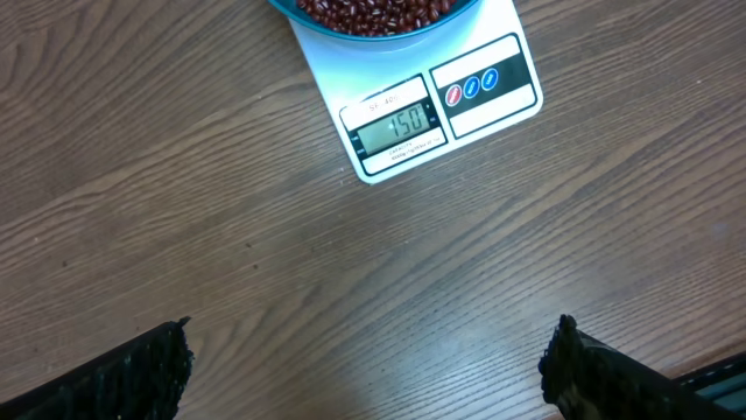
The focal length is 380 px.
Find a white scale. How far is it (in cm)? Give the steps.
Location: (423, 92)
Edges: (327, 106), (519, 23)
Size in pixels = √((519 − 327)² + (106 − 23)²) = 209 px
Actual size ≈ 15.2 cm
Depth = focal length × actual size ÷ size in pixels = 380 × 15.2 ÷ 209 = 27.6 cm
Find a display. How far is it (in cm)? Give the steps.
Location: (398, 127)
Edges: (362, 142), (424, 115)
Size in pixels = √((424 − 362)² + (142 − 115)²) = 68 px
Actual size ≈ 5.1 cm
Depth = focal length × actual size ÷ size in pixels = 380 × 5.1 ÷ 68 = 28.5 cm
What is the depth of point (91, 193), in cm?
32.0
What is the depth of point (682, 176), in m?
0.302
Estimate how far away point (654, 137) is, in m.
0.299
